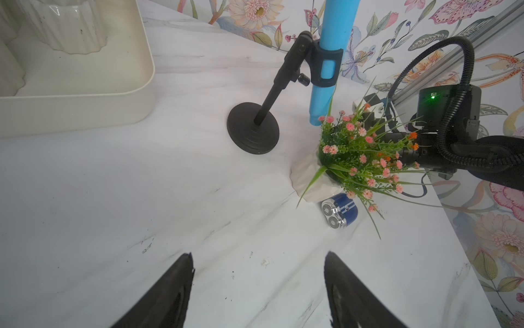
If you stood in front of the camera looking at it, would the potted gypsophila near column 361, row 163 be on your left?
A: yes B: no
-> A
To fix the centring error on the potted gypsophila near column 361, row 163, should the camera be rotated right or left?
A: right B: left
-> A
